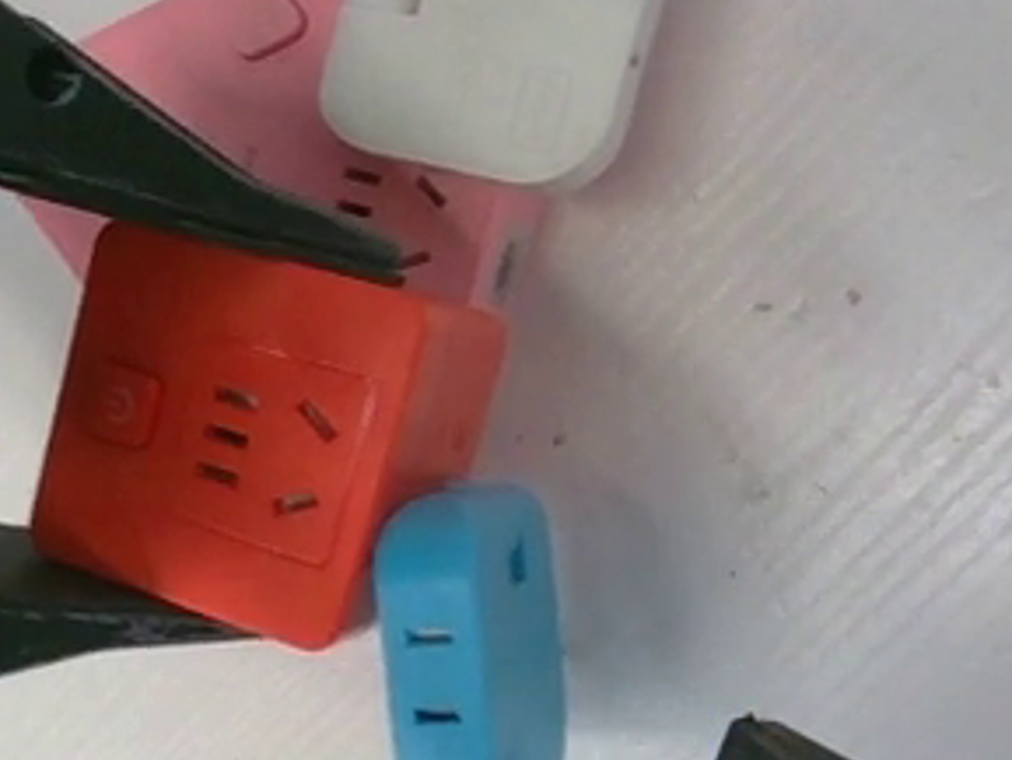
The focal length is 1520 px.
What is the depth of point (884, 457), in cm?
27.4
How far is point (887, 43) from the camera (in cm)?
27.2
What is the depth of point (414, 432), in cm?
24.1
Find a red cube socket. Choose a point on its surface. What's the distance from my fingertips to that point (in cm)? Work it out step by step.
Where the fingertips would meet: at (276, 752), depth ≈ 14.9 cm
Red cube socket: at (271, 383), depth ≈ 24.0 cm
Forward = object depth - fingertip depth = 24.0 - 14.9 = 9.1 cm
Right of the fingertips ≈ -0.2 cm
Down from the fingertips ≈ -4.7 cm
Straight-line distance = sqrt(forward^2 + right^2 + down^2) = sqrt(9.1^2 + (-0.2)^2 + (-4.7)^2) = 10.2 cm
